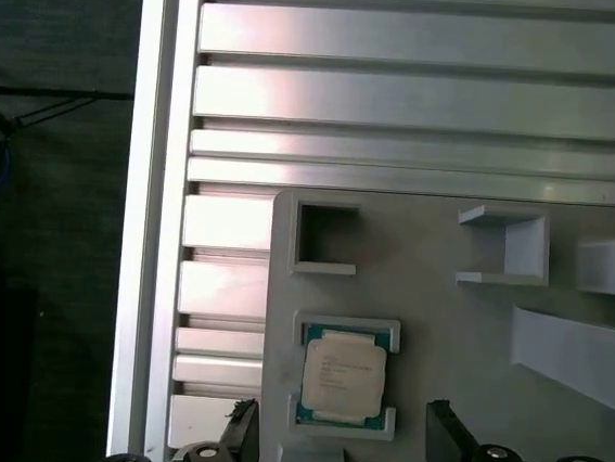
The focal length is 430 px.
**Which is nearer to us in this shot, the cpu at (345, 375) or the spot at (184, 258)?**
It looks like the cpu at (345, 375) is nearer.

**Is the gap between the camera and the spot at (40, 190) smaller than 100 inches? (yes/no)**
yes

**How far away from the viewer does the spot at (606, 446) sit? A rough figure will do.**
Looks like 0.23 meters.

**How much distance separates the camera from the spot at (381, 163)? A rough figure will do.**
That's 0.26 meters.

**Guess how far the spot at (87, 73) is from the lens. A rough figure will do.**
The depth is 1.17 meters.

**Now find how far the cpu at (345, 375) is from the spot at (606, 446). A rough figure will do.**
I get 0.16 meters.

